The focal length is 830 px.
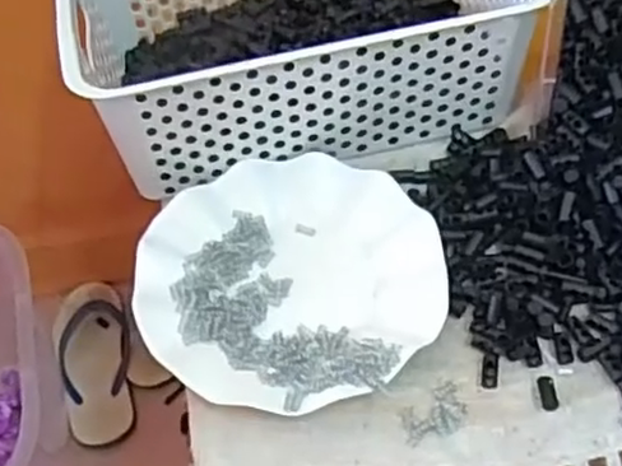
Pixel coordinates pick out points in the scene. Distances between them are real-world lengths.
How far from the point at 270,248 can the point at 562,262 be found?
7.02 inches

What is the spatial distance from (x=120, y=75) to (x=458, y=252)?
309 millimetres

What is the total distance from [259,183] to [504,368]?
198mm

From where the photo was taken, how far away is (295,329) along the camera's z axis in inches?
19.18

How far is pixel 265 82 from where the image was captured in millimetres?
497

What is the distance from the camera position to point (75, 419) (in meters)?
0.976

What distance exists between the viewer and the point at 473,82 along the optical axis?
0.542 meters

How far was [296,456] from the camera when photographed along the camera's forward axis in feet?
1.464

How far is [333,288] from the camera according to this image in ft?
1.662

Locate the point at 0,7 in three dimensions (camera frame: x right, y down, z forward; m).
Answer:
(-0.297, -0.217, 0.782)

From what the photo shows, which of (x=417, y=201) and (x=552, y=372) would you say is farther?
(x=417, y=201)

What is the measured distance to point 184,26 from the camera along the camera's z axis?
64.3cm

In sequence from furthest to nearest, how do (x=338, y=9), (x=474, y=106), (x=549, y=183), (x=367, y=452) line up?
(x=338, y=9), (x=474, y=106), (x=549, y=183), (x=367, y=452)

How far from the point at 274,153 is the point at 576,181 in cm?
19.2

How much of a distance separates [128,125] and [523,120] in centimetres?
26.4

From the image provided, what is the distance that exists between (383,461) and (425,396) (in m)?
0.045

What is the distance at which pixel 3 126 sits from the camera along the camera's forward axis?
907 mm

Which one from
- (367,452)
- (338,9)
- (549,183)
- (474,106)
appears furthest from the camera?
(338,9)

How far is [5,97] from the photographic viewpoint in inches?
34.51

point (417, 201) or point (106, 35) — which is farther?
point (106, 35)

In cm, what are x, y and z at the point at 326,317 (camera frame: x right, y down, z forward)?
(0.9, 5.1, 49.3)

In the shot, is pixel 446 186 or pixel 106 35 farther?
pixel 106 35

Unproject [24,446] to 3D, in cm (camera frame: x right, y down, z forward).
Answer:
(-25.5, 19.0, 72.7)
